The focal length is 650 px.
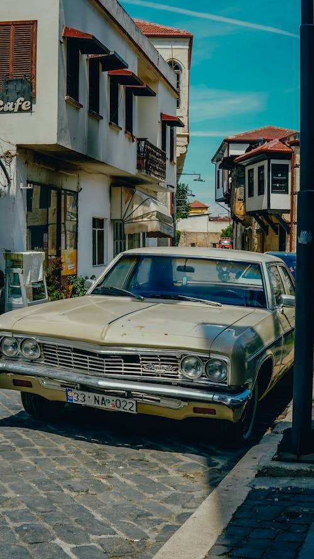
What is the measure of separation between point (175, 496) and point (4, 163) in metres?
9.99

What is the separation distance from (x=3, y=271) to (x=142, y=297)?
288 inches

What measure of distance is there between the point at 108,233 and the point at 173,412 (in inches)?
597

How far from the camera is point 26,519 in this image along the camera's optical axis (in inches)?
147

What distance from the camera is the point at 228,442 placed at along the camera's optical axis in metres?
5.25

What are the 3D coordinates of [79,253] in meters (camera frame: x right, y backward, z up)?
(-2.02, -16.98, 0.67)

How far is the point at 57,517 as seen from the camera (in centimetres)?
377

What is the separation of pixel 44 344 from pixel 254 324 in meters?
1.75

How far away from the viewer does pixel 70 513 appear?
3.85m

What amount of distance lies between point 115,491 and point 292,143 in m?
38.5

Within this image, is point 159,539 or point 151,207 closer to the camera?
point 159,539

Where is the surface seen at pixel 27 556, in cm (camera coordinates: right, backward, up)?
(-65, -327, -138)

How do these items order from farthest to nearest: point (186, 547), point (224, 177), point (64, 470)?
1. point (224, 177)
2. point (64, 470)
3. point (186, 547)

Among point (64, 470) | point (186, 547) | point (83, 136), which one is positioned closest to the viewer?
point (186, 547)

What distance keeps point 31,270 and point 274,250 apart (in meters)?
32.9

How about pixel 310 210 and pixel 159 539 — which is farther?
pixel 310 210

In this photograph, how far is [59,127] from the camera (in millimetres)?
12953

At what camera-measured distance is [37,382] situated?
17.2 feet

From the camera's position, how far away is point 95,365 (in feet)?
16.5

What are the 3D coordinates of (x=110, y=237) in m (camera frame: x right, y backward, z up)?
(-1.41, -20.00, 1.27)

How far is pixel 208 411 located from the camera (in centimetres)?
480

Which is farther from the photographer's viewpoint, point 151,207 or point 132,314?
point 151,207

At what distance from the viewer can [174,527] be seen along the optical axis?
12.2ft
